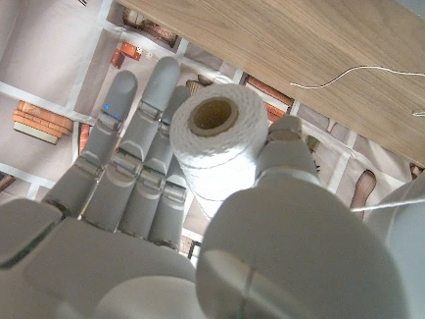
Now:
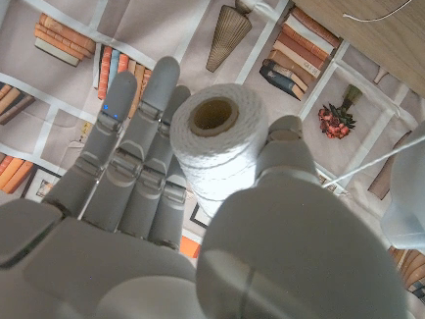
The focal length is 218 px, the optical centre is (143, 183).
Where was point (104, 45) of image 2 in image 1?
[81, 123]
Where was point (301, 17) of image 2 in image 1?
[256, 84]
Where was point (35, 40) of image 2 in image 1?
[14, 124]
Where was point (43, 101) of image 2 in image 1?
[23, 180]
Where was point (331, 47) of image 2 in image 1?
[286, 106]
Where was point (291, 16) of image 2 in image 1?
[247, 83]
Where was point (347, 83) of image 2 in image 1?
[305, 135]
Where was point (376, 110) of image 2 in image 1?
[334, 154]
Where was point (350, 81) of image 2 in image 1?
[307, 133]
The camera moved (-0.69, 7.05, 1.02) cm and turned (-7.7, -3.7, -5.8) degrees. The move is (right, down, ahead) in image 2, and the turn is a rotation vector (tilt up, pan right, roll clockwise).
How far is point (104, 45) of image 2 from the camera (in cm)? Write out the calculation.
Same point in image 1: (81, 123)
Lens distortion: small, but non-square pixels can throw off triangulation
Depth by eye ≈ 46.7 cm
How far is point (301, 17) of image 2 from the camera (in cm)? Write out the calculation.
Same point in image 1: (256, 84)
Lens distortion: small, but non-square pixels can throw off triangulation
Depth by eye ≈ 46.9 cm
